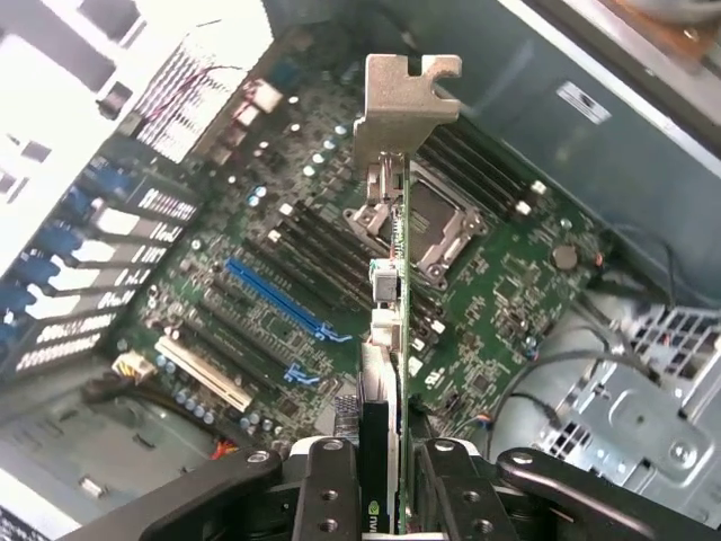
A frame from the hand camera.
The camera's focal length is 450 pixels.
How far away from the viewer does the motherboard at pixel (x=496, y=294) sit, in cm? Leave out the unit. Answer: 36.1
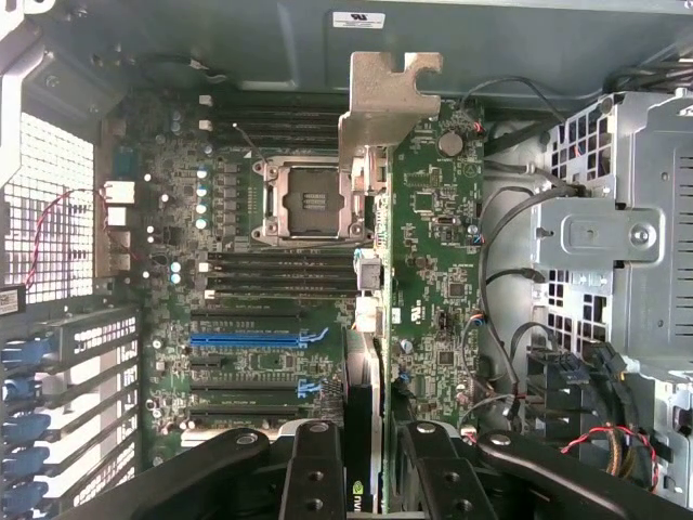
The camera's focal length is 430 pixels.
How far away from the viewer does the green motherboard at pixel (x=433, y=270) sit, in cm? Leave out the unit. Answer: 36.2
